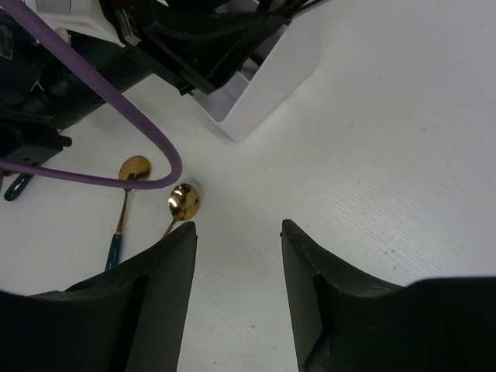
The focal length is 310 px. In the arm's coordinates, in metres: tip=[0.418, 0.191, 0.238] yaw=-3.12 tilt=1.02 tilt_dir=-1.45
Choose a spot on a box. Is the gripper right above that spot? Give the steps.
Box: at (271, 78)
Where the gripper would land: (274, 229)
Offset right in the picture ≈ 0.008 m
Offset up in the picture ≈ 0.142 m
Picture right, in the arm's axes = (cos(yaw), sin(yaw)) = (cos(-3.12), sin(-3.12)) = (-1.000, -0.022)
Picture up, in the arm's axes = (-sin(yaw), cos(yaw)) = (0.022, -1.000)
Move = offset right · picture right + offset up · picture up = 0.008 · (-1.000, -0.022) + 0.142 · (0.022, -1.000) = (-0.005, -0.142) m
Goal = tip + move = (0.418, 0.191) + (-0.005, -0.142) = (0.413, 0.049) m
Distance to move = √((-0.005)² + (-0.142)²) = 0.142 m
Lined up (within 0.02 m)? 0.142 ≥ 0.02, so no
